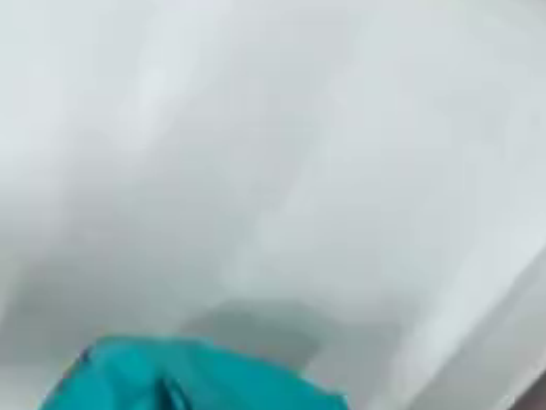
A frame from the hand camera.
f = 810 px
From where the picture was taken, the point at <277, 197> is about 7 inches away.
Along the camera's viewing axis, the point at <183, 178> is 7 inches out.
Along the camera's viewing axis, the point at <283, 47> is 6 inches out.
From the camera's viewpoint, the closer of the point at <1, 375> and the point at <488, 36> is the point at <488, 36>.
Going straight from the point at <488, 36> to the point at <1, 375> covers 6 inches.
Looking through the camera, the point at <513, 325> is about 7 inches away.
